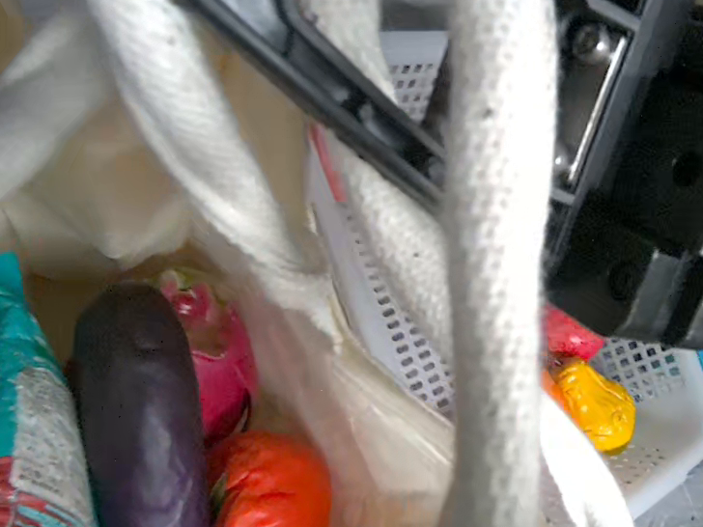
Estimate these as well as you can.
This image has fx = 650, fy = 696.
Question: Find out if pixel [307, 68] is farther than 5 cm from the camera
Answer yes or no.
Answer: Yes

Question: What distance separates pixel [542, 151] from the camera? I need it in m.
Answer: 0.082

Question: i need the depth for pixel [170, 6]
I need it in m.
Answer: 0.104

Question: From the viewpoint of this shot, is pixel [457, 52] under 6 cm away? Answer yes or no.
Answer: No

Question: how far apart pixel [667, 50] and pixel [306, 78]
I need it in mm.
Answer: 71

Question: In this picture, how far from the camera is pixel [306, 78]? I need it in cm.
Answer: 11.2

